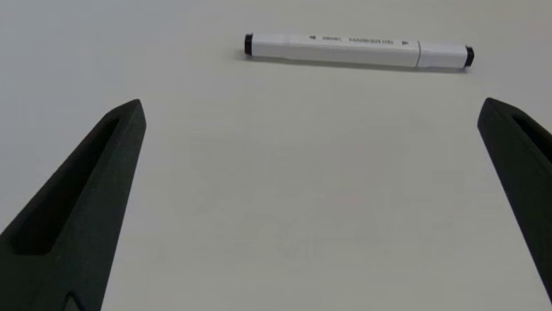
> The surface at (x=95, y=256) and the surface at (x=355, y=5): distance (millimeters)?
318
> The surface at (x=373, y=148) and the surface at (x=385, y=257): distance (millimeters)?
68
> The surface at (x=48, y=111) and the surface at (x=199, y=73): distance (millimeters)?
94
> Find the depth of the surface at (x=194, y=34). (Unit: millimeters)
323
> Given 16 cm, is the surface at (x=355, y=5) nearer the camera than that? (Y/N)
N
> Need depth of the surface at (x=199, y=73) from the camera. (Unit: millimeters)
292
